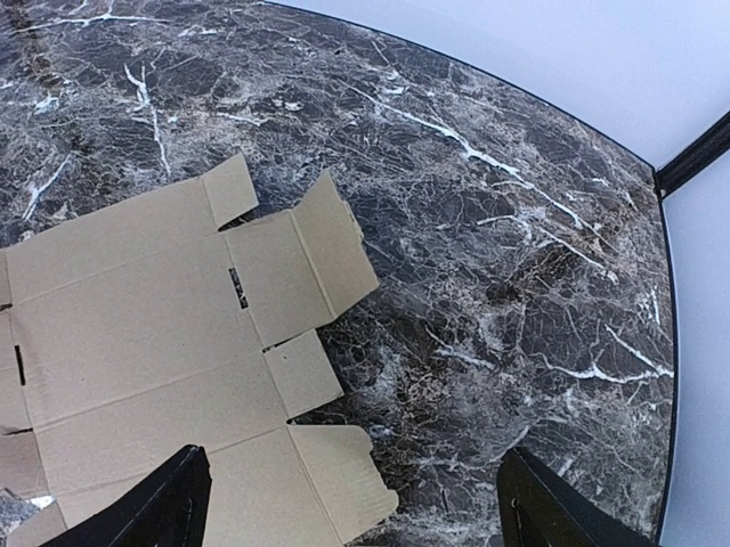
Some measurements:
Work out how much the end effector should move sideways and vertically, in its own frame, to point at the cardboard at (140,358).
14.1 cm to the left, 6.0 cm down.
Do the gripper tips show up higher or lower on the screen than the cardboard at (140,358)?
Lower.
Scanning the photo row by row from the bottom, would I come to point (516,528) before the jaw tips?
Yes.
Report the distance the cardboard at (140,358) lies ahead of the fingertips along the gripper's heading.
About 11.8 cm.
